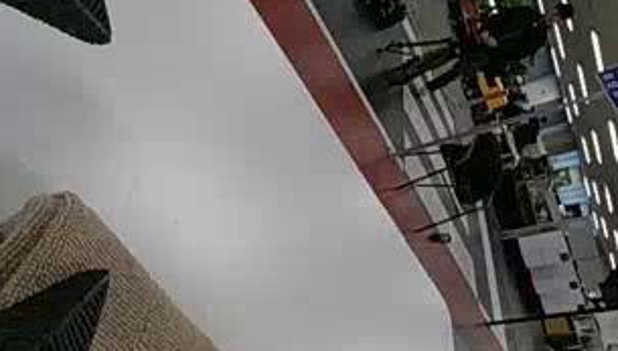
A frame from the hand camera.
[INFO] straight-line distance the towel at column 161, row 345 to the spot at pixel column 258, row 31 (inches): 13
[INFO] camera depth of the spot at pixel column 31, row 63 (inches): 9
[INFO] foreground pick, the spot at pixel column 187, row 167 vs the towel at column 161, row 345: towel at column 161, row 345
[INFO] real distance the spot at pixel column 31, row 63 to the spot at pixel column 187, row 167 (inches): 5
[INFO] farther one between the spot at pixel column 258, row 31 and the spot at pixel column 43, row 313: spot at pixel column 258, row 31
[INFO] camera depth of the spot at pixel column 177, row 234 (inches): 11
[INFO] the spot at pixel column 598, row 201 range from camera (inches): 239
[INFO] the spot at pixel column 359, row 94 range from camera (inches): 129
